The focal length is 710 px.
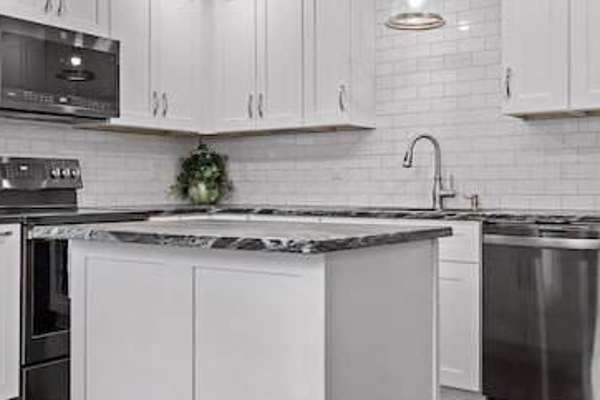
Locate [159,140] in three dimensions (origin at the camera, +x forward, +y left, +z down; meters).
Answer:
(4.99, 0.99, -0.42)

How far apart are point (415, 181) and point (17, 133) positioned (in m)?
2.36

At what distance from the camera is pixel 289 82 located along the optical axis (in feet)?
14.9

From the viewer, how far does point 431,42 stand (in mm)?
4313

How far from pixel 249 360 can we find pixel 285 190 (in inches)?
123

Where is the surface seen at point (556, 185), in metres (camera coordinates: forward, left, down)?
(3.91, -1.36, -0.08)

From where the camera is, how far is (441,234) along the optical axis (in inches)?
84.6

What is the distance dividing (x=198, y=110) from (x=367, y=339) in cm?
321

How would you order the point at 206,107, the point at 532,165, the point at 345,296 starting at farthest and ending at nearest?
the point at 206,107, the point at 532,165, the point at 345,296

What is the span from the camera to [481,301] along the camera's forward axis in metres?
3.44

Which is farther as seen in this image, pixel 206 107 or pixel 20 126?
pixel 206 107

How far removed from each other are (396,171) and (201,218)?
4.09 ft

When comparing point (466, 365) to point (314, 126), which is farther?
point (314, 126)

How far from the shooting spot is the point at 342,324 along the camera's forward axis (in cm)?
178

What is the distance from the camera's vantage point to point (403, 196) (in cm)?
444

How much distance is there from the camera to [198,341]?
1.95 meters

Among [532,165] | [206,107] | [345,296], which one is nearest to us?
[345,296]

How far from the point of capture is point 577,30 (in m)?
3.50

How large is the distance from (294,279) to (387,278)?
0.32 metres

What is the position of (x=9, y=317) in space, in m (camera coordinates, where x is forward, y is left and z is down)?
(3.20, 1.33, 0.54)

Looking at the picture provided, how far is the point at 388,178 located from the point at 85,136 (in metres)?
1.92

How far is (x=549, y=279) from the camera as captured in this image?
3237 millimetres

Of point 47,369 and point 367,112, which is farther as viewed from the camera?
point 367,112
